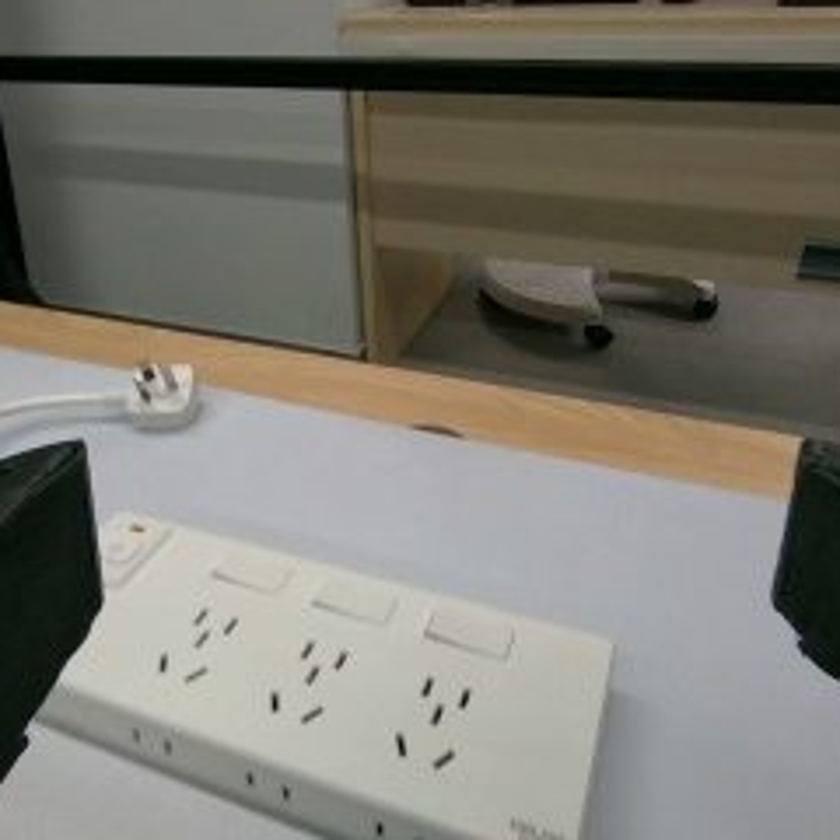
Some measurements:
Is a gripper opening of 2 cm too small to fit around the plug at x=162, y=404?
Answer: Yep.
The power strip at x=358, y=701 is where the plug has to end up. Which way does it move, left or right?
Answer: Right.
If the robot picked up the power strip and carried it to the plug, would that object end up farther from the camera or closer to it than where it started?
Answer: Farther.
